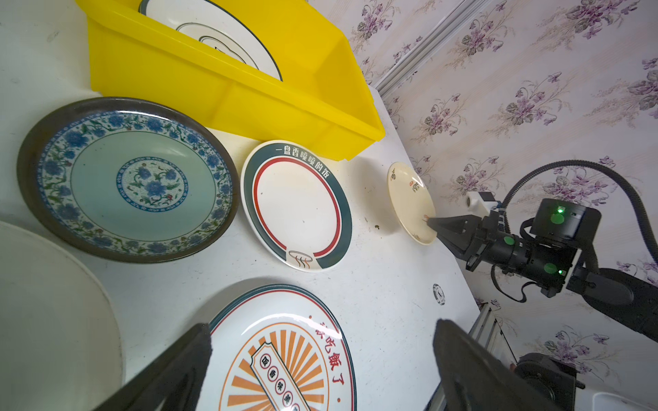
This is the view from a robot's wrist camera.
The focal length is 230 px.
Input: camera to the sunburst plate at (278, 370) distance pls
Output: 217 mm
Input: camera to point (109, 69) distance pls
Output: 187 mm
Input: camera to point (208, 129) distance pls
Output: 277 mm
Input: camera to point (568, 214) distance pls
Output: 344 mm
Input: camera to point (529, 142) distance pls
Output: 600 mm
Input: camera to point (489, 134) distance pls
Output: 656 mm
